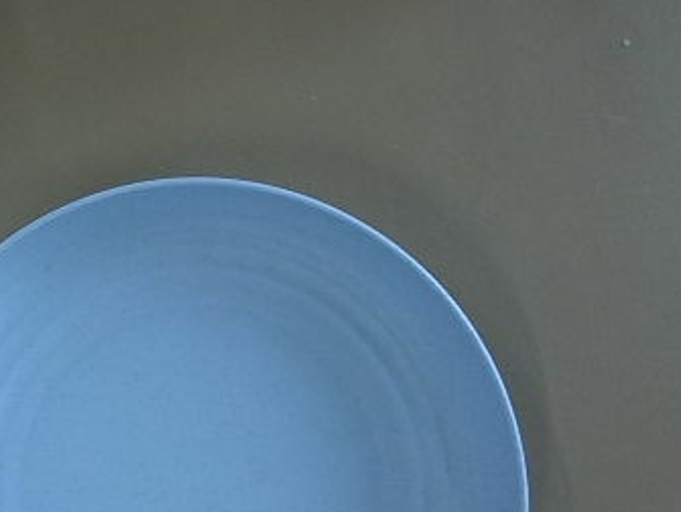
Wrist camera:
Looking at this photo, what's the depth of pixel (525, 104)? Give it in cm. 37.1
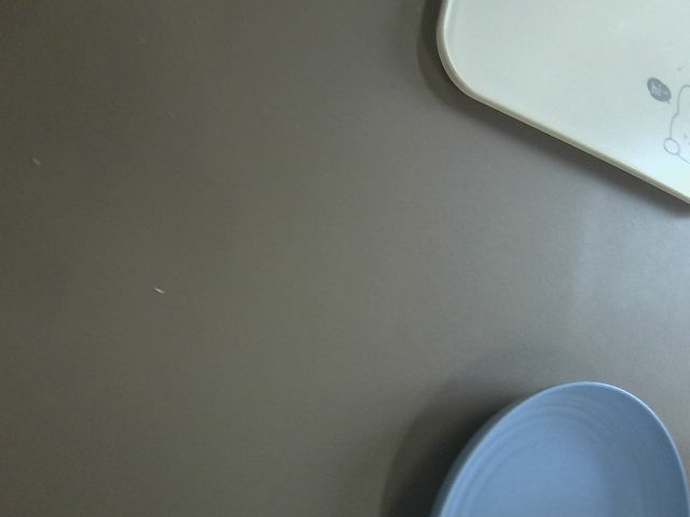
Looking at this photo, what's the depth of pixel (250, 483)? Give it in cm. 26.1
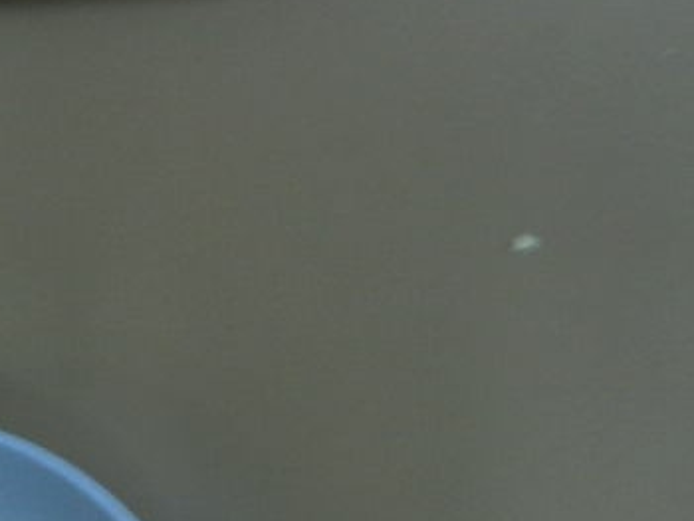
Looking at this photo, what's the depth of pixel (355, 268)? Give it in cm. 29.4
